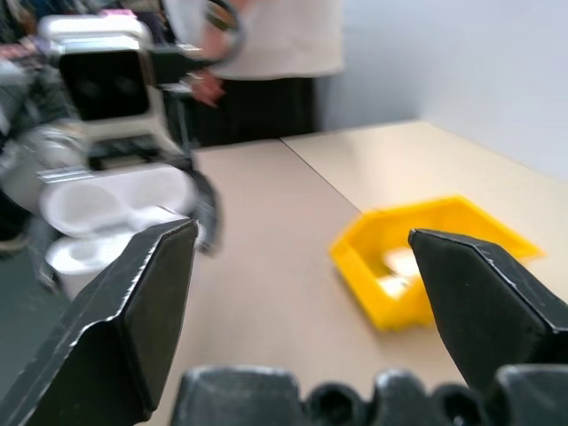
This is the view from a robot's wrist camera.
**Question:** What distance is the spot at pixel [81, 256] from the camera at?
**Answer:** 129 millimetres.

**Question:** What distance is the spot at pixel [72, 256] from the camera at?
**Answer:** 129 millimetres.

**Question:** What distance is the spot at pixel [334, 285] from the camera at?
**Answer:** 398 millimetres.

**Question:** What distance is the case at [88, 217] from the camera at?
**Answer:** 134 millimetres.

